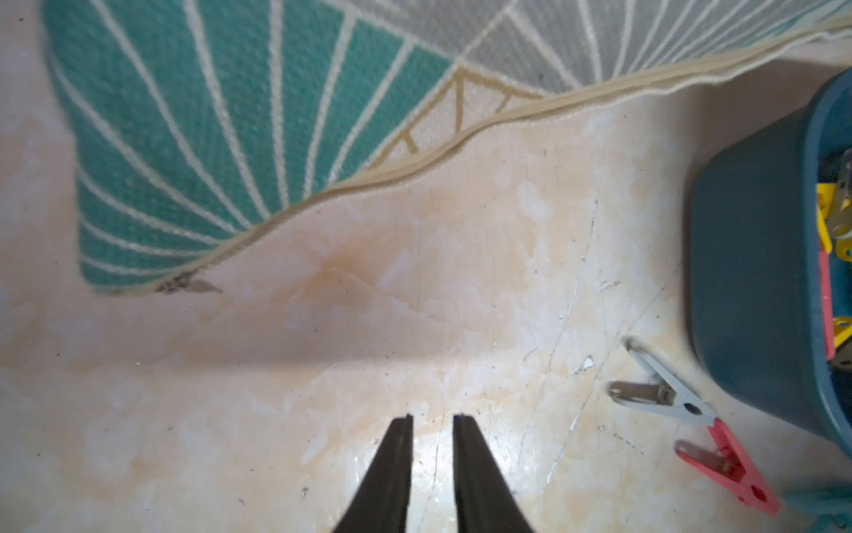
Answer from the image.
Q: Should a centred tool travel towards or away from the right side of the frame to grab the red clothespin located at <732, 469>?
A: towards
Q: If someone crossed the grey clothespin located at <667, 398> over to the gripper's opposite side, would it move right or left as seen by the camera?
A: left
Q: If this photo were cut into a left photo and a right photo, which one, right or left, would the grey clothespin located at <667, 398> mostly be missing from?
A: left
